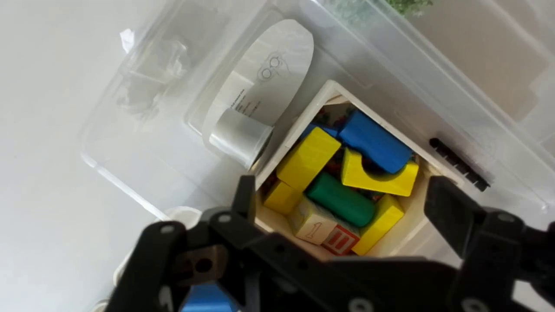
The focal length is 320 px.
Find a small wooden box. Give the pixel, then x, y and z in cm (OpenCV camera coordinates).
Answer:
(299, 125), at (1.6, -2.5, 25.2)

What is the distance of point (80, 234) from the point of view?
1.197 feet

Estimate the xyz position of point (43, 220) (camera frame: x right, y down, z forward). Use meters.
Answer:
(-0.269, 0.072, 0.363)

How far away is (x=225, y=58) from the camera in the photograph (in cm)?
30.8

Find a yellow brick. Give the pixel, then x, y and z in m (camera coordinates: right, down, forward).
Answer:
(308, 158), at (0.026, 0.001, 0.288)

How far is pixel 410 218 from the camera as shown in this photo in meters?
0.282

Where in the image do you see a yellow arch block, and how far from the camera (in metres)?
(358, 171), 0.284 metres

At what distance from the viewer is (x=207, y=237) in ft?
0.364

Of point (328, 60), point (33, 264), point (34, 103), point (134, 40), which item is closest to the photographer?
point (134, 40)

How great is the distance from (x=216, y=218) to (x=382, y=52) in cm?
25.0

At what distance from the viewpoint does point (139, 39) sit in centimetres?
30.6

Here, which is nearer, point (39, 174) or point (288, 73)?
point (288, 73)

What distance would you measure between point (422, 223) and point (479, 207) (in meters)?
0.153

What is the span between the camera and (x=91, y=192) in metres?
0.351

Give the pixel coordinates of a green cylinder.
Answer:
(340, 199)

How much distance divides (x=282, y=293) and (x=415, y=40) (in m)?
0.283

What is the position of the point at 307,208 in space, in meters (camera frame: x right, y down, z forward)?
(0.025, 0.046, 0.290)

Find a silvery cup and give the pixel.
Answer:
[241,134]

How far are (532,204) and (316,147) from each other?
0.236 meters

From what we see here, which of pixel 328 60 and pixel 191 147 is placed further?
pixel 191 147

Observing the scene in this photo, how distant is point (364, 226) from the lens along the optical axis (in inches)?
12.05

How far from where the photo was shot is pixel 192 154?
13.08 inches
